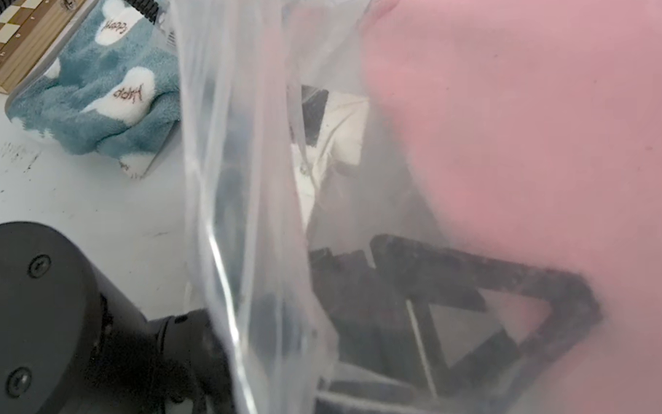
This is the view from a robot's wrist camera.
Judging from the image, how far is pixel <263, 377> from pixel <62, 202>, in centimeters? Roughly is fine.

38

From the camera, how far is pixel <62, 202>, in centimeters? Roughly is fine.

40

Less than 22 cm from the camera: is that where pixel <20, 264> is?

Yes

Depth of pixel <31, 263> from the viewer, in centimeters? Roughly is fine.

13

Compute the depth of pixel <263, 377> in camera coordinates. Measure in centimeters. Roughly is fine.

9

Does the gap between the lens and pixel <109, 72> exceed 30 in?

No

